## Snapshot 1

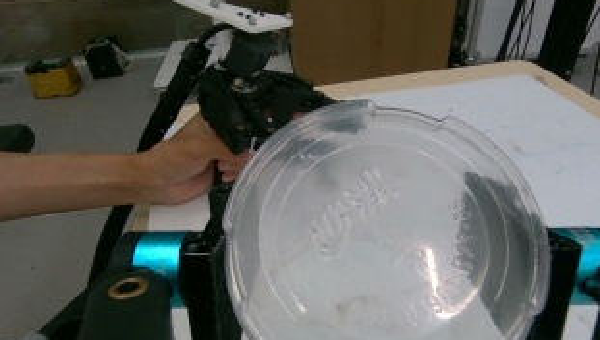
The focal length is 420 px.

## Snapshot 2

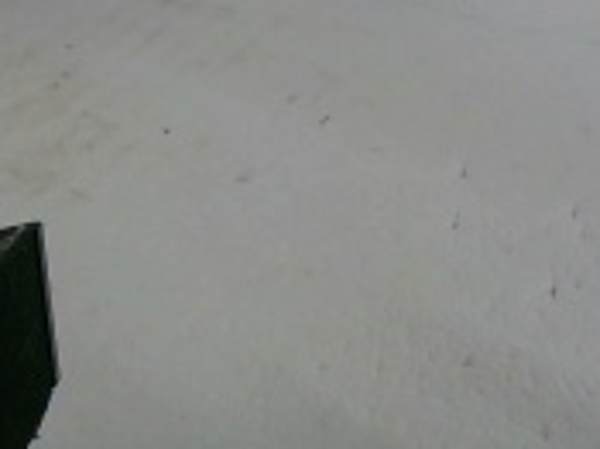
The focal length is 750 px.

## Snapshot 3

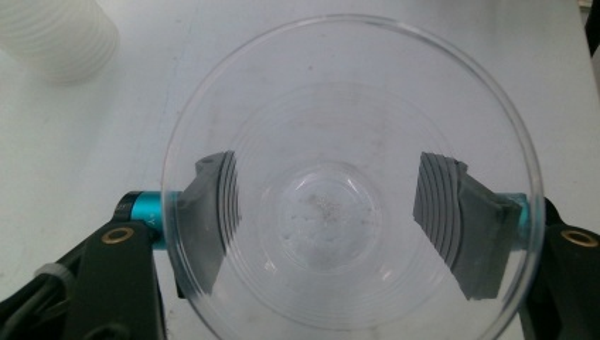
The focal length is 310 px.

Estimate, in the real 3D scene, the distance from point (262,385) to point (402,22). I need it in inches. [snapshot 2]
5.9 inches
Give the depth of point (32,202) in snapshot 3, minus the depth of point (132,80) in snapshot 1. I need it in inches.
-75.9 inches
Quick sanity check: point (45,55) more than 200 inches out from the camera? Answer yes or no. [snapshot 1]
No
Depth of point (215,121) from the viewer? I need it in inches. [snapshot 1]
12.9 inches
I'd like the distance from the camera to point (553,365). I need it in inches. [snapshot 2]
5.8 inches
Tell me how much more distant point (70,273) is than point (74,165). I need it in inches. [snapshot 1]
29.9 inches
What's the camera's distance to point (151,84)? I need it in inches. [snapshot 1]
81.6 inches
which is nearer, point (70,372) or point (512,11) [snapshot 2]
Point (70,372)
